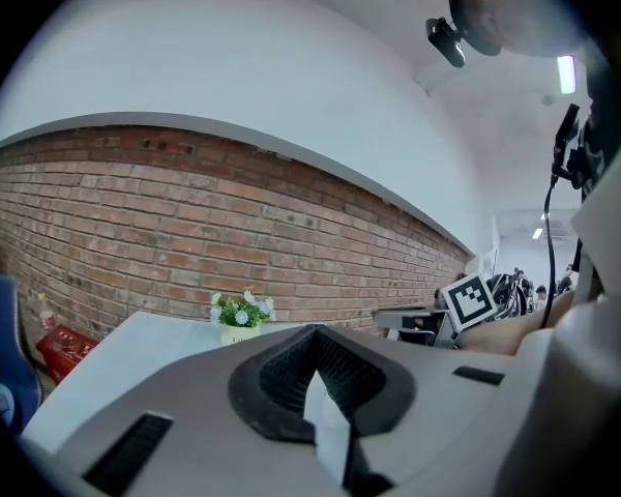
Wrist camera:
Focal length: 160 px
Prompt: depth of the spot at [199, 212]
Response: 470 mm.

Prompt: Work out how far the spot at [181, 146] is from the camera's viewpoint.
Response: 414 mm.

Prompt: depth check: the spot at [429, 234] vs the spot at [304, 126], which is farther
Response: The spot at [429, 234].

Prompt: Depth check: is the spot at [276, 170] in front of the spot at [338, 292] from the camera's point of view? (Y/N)
Response: Y.

